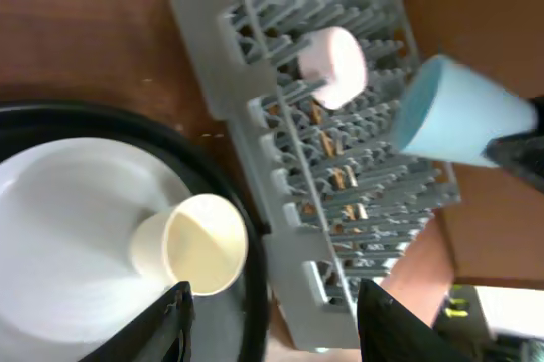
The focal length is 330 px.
[request] A tool is carried from the blue cup at pixel 457,111 straight over to the cream cup at pixel 196,246. Does it head left or right in the picture?
[reply] left
[request] With y measured upward from the image's bottom edge, is the y of the cream cup at pixel 196,246 greater than the y of the blue cup at pixel 457,111?
[reply] no
